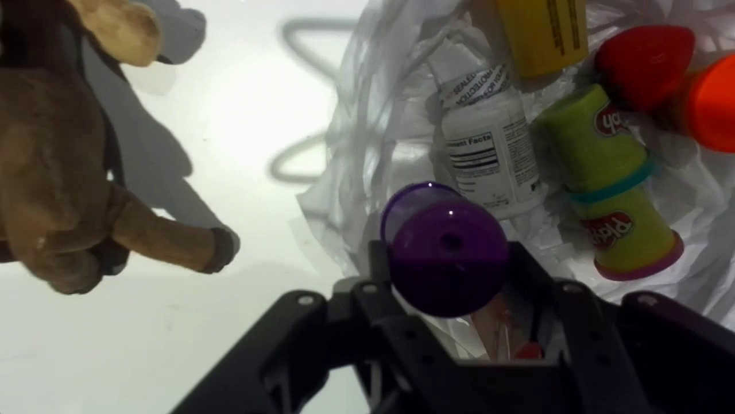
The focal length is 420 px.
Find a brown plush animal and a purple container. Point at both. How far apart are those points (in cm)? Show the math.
Brown plush animal: at (65, 209), depth: about 19.1 cm
Purple container: at (443, 236), depth: about 14.9 cm
Difference in the image plane: about 16.4 cm
Depth difference = 19.1 - 14.9 = 4.2 cm
Straight-line distance = sqrt(difference in the image plane^2 + depth difference^2) = sqrt(16.4^2 + 4.2^2) = 16.9 cm
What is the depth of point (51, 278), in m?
0.234
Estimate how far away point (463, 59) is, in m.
0.252
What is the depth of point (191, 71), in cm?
26.1
